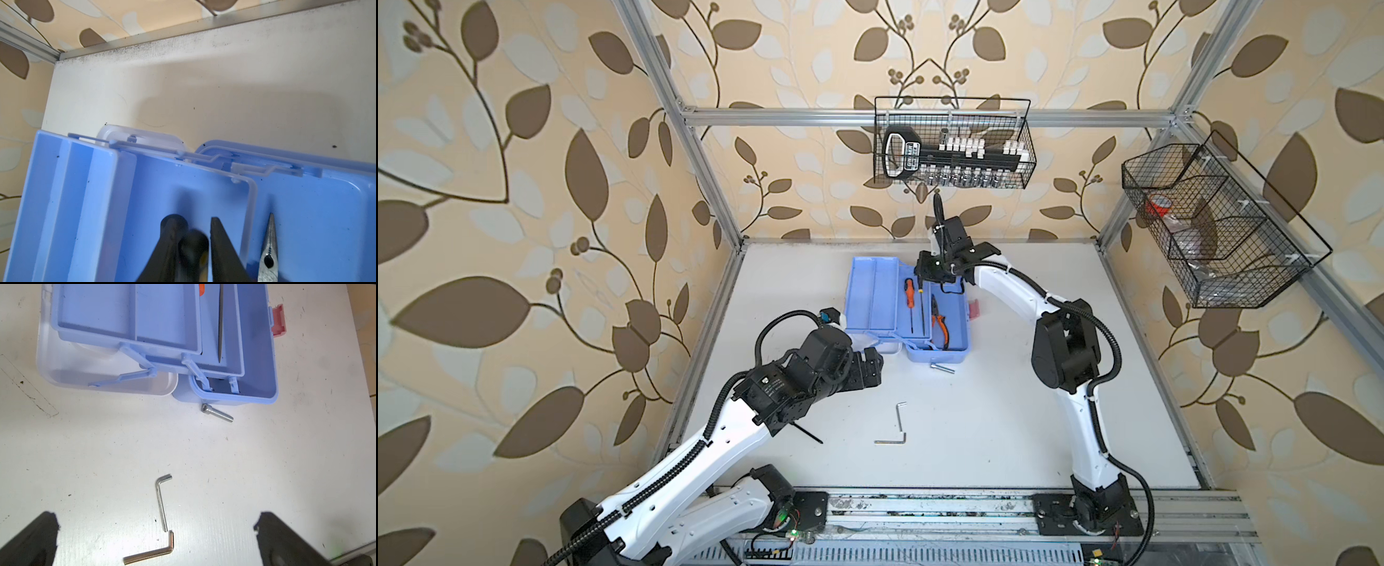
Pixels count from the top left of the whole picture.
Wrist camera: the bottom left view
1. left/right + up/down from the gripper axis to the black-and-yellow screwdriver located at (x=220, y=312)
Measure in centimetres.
right 9, up 7
